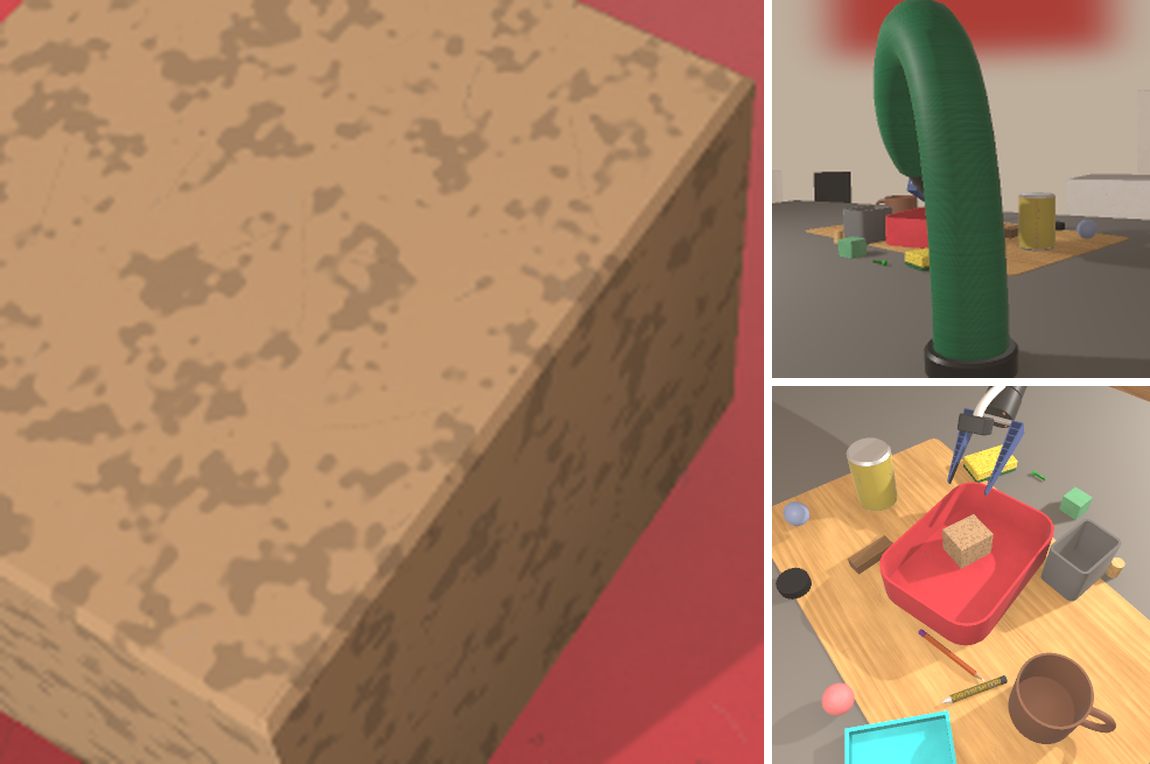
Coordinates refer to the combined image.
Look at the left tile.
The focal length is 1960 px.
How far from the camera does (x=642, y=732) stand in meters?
0.172

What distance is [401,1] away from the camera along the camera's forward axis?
0.509 ft

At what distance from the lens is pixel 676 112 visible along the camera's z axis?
14.6 cm

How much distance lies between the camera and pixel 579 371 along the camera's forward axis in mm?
144

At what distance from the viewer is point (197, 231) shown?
146 millimetres

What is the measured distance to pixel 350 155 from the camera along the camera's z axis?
14.8cm

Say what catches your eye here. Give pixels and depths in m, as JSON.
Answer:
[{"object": "box", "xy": [256, 358], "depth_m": 0.139}]
